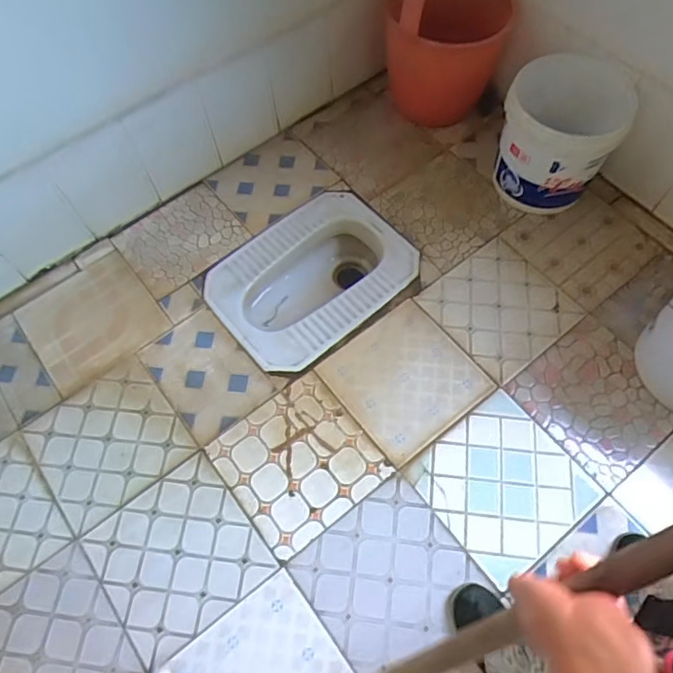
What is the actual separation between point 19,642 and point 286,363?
73.2cm

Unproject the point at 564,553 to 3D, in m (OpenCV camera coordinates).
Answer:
(0.446, 0.423, 1.041)

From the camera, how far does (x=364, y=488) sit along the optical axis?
109.9 cm

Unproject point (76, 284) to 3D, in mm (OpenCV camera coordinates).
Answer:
(-640, -128, 1312)

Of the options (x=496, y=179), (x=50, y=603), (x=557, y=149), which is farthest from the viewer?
(x=496, y=179)

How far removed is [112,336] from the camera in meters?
1.265

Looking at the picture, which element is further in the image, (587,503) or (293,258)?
(293,258)

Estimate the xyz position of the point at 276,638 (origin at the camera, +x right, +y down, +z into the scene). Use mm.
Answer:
(-111, 560, 989)

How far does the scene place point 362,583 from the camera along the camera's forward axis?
1.023 metres

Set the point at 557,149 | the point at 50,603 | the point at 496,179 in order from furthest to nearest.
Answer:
the point at 496,179 > the point at 557,149 > the point at 50,603

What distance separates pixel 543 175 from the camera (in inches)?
48.11

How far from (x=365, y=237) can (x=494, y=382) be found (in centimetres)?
50.1

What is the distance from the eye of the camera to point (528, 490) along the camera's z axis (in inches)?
42.81

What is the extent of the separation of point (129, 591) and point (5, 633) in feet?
0.761

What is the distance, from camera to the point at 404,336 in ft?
3.997

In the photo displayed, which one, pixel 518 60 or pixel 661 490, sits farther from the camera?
pixel 518 60

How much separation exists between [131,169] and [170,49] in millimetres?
314

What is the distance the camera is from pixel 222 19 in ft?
3.479

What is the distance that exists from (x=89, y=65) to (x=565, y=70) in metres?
1.079

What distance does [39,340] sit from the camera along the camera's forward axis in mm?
1261

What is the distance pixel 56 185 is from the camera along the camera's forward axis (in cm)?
124.0

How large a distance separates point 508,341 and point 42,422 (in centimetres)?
106.0
